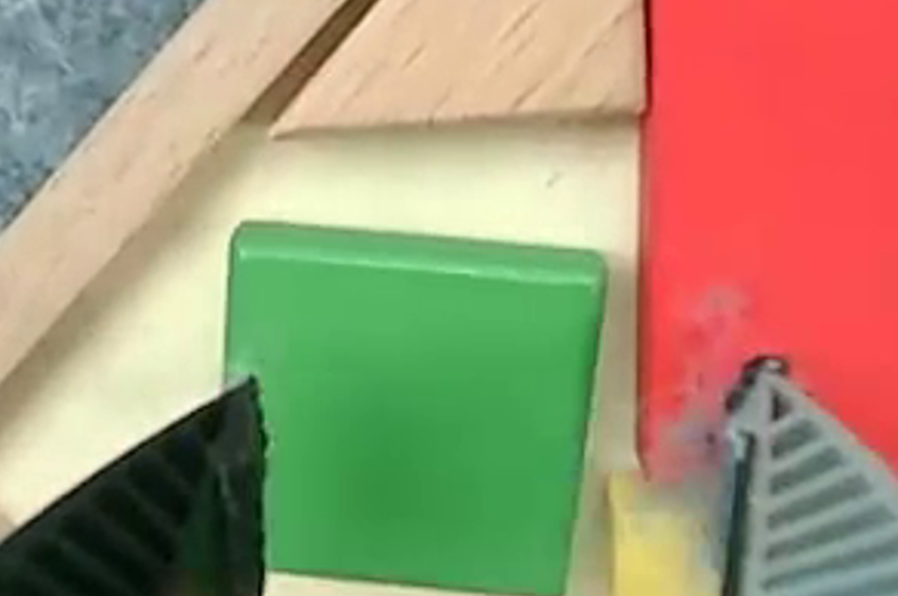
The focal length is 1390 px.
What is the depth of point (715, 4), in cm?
12.1
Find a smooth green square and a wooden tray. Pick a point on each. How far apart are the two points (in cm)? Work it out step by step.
Smooth green square: pixel (416, 379), depth ≈ 13.1 cm
Wooden tray: pixel (96, 293), depth ≈ 13.6 cm
Offset in the image plane ≈ 3.2 cm
Depth offset = 13.6 − 13.1 = 0.5 cm
Distance = √(offset in the image plane² + depth offset²) = √(3.2² + 0.5²) = 3.2 cm
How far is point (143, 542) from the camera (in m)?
0.107
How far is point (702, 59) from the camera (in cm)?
12.2
